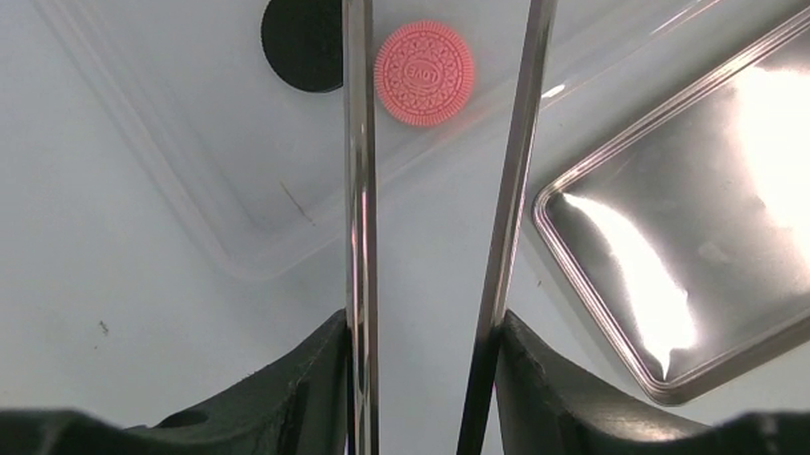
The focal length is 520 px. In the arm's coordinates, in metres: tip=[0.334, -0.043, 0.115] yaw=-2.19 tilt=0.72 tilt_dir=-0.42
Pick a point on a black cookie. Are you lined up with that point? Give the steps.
Black cookie: at (302, 36)
Where the gripper would land if it went straight down: (464, 262)
Error right in the picture: about -0.068 m
Error up in the picture: about 0.101 m
Picture right, in the arm's axes = (cos(yaw), sin(yaw)) = (cos(-2.19), sin(-2.19)) = (-0.580, -0.814)
Picture up, in the arm's axes = (-sin(yaw), cos(yaw)) = (0.814, -0.580)
Move = error right * picture right + error up * picture up = -0.068 * (-0.580, -0.814) + 0.101 * (0.814, -0.580) = (0.122, -0.003) m
Goal = tip + move = (0.334, -0.043) + (0.122, -0.003) = (0.456, -0.046) m
Distance to move = sqrt(0.122^2 + (-0.003)^2) = 0.122 m
Lined up (within 0.02 m)? 0.122 >= 0.02, so no
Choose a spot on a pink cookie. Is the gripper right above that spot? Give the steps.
Pink cookie: at (426, 72)
Where the gripper would land if it went straight down: (464, 262)
Error right in the picture: about -0.015 m
Error up in the picture: about 0.085 m
Picture right, in the arm's axes = (cos(yaw), sin(yaw)) = (cos(-2.19), sin(-2.19)) = (-0.580, -0.814)
Picture up, in the arm's axes = (-sin(yaw), cos(yaw)) = (0.814, -0.580)
Move = error right * picture right + error up * picture up = -0.015 * (-0.580, -0.814) + 0.085 * (0.814, -0.580) = (0.078, -0.037) m
Goal = tip + move = (0.334, -0.043) + (0.078, -0.037) = (0.412, -0.080) m
Distance to move = sqrt(0.078^2 + (-0.037)^2) = 0.086 m
Lined up (within 0.02 m)? 0.086 >= 0.02, so no
